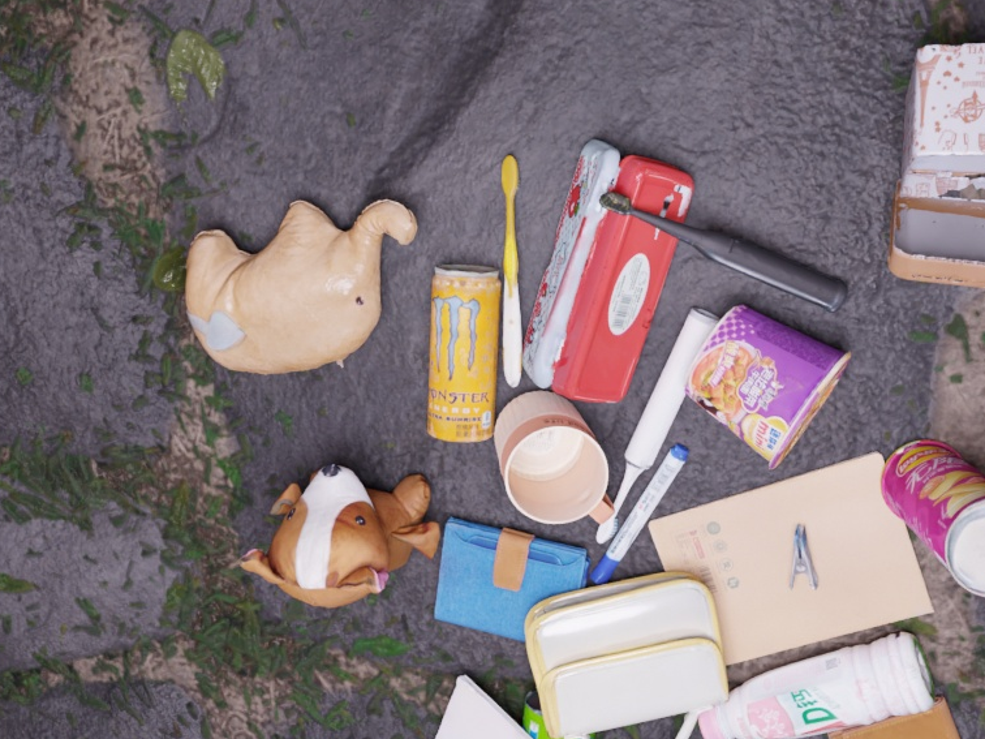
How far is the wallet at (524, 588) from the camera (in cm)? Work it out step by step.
Edges: (441, 545), (586, 582)
Real size parallel to the image plane ≈ 13.4 cm
Size in pixels = √((586 - 441)² + (582 - 545)²) = 150 px
Focal length ≈ 1200 px
Distance = focal length · real size / size in pixels = 1200 · 13.4 / 150 = 107.2 cm
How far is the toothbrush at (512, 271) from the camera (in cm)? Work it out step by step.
Edges: (512, 154), (512, 388)
Real size parallel to the image plane ≈ 19.5 cm
Size in pixels = 388 - 154 = 234 px
Distance = focal length · real size / size in pixels = 1200 · 19.5 / 234 = 100.0 cm
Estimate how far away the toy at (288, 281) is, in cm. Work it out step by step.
Edges: (191, 242), (412, 242)
Real size parallel to the image plane ≈ 18.9 cm
Size in pixels = 412 - 191 = 221 px
Distance = focal length · real size / size in pixels = 1200 · 18.9 / 221 = 102.6 cm
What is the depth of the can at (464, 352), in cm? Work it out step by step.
Edges: (467, 265), (461, 442)
Real size parallel to the image plane ≈ 15.1 cm
Size in pixels = √((467 - 461)² + (442 - 265)²) = 177 px
Distance = focal length · real size / size in pixels = 1200 · 15.1 / 177 = 102.4 cm
